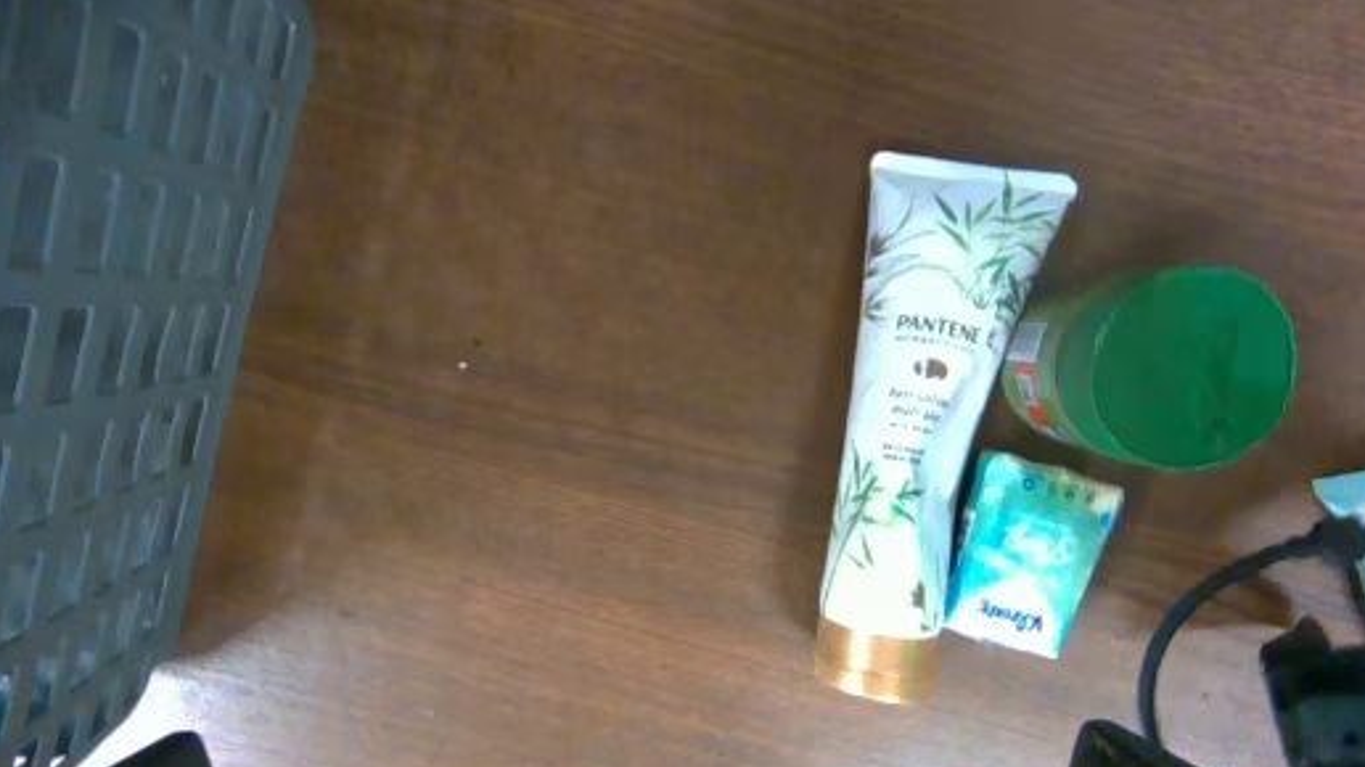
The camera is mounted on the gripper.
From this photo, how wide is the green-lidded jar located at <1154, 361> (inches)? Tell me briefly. About 2.4 inches across.
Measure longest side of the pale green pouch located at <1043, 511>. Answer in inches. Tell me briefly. around 2.9 inches
